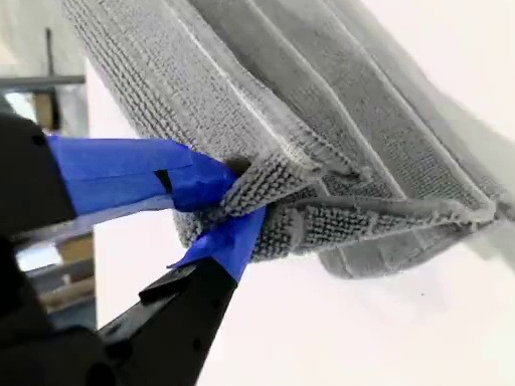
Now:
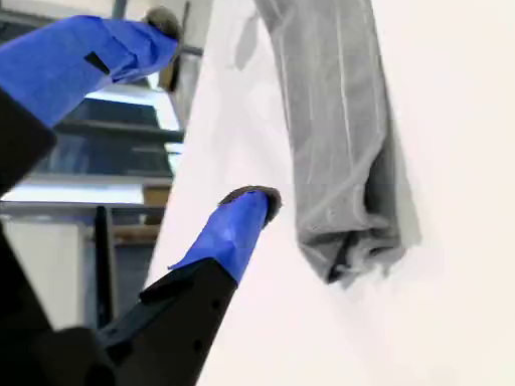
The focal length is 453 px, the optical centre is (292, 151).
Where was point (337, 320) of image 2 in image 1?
[339, 315]
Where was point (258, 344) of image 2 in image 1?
[237, 368]
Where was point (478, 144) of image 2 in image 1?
[485, 49]
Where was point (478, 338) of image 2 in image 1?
out of view
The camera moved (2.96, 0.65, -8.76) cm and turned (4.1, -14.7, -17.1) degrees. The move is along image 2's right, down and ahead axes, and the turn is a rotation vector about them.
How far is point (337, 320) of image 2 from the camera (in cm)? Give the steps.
Same point in image 1: (339, 315)
Lens distortion: small
Corrected for the turn = (339, 315) rotated by (-4.1, 14.7, 17.1) degrees = (403, 387)
Parallax in y = 387 − 320 = 67 px
Pixels from centre = 387 − 151 = 236 px
Depth = (focal length × move down − pixels from centre × move ahead) ÷ parallax = (453 × 0.65 − 236 × (-8.76)) ÷ 67 = (294.45 − (-2067.36)) ÷ 67 = 2361.81 ÷ 67 = 35.3 cm
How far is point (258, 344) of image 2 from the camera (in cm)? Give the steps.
Same point in image 1: (237, 368)
Lens distortion: small
Corrected for the turn = (237, 368) rotated by (-4.1, 14.7, 17.1) degrees = (284, 396)
Parallax in y = 396 − 344 = 52 px
Pixels from centre = 396 − 151 = 245 px
Depth = (focal length × move down − pixels from centre × move ahead) ÷ parallax = (453 × 0.65 − 245 × (-8.76)) ÷ 52 = (294.45 − (-2146.2)) ÷ 52 = 2440.65 ÷ 52 = 46.9 cm
